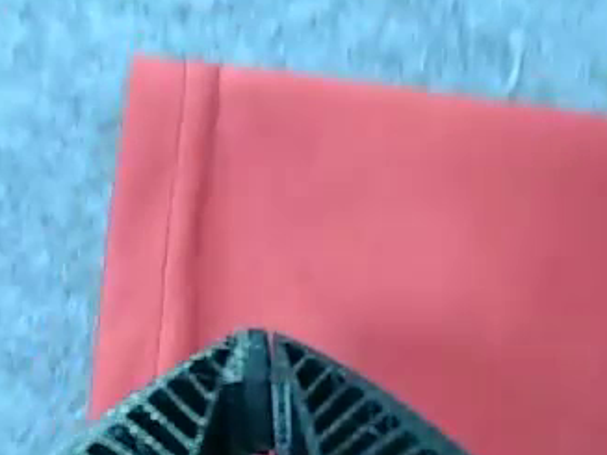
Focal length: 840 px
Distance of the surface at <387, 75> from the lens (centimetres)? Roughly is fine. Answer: 19 cm.
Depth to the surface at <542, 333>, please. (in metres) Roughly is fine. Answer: 0.18 m.
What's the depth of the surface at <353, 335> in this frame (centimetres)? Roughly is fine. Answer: 17 cm.
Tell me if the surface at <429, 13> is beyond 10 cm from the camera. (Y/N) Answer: Y.
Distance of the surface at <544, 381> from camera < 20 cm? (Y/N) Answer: Y.
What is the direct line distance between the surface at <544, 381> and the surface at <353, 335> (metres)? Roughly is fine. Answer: 0.04 m.
